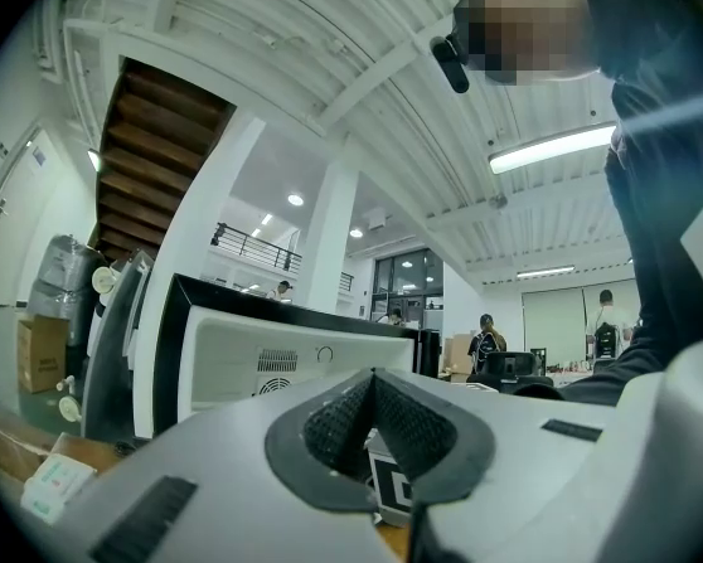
Query: Can you tell if the point at (476, 197) is closer to the camera than the point at (324, 326)? (Y/N)
Result: N.
Query: Need depth of the point at (292, 340) from the camera. Tell me briefly.
Result: Somewhere near 0.42 m.
Query: What distance separates the point at (413, 159) from the camera? Tell me briefly.
Result: Depth: 1.73 m.
Query: Could you figure out which of the point at (212, 139) and the point at (357, 358) is farther away? Tell me briefly.
Result: The point at (212, 139) lies farther out.
